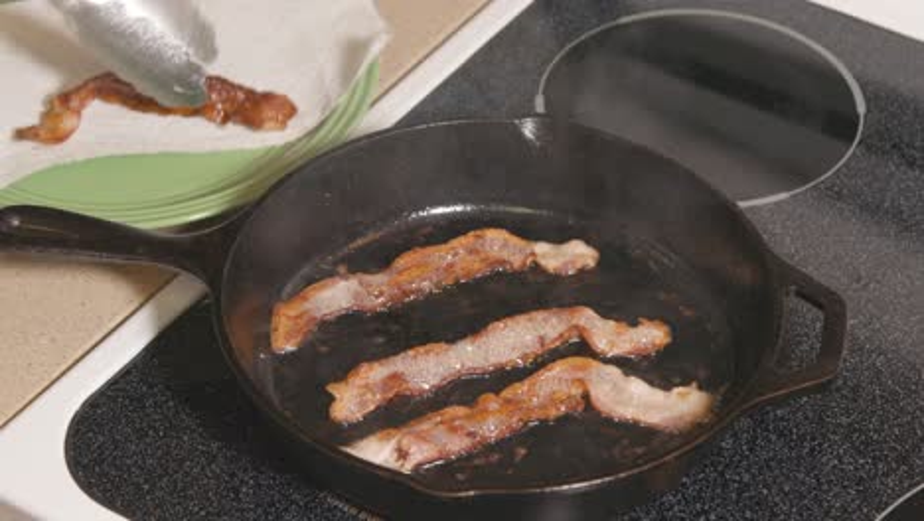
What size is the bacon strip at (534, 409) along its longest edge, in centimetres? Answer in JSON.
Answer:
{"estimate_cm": 18.9}
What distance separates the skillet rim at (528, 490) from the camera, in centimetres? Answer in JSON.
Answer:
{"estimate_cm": 93.0}
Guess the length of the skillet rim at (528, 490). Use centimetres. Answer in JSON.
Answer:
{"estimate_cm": 27.0}
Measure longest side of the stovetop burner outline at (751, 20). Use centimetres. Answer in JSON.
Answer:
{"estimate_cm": 19.0}
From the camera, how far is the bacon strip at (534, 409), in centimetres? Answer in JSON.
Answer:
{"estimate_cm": 103.8}
